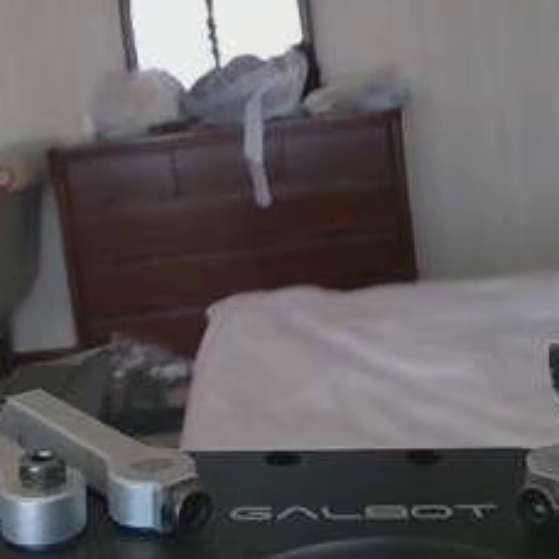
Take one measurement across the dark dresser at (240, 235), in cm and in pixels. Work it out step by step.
True span ≈ 114.9 cm
Opposite edges: (67, 258), (410, 214)
Span in pixels = √((410 - 67)² + (258 - 214)²) = 346 px
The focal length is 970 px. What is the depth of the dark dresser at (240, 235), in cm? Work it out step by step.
Depth = focal length · true span / span in pixels = 970 · 114.9 / 346 = 322.1 cm
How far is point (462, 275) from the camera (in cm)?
373.7
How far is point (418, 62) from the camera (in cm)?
368.3
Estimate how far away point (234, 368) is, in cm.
137.6
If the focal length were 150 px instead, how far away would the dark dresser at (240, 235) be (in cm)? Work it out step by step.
Depth = focal length · true span / span in pixels = 150 · 114.9 / 346 = 49.8 cm
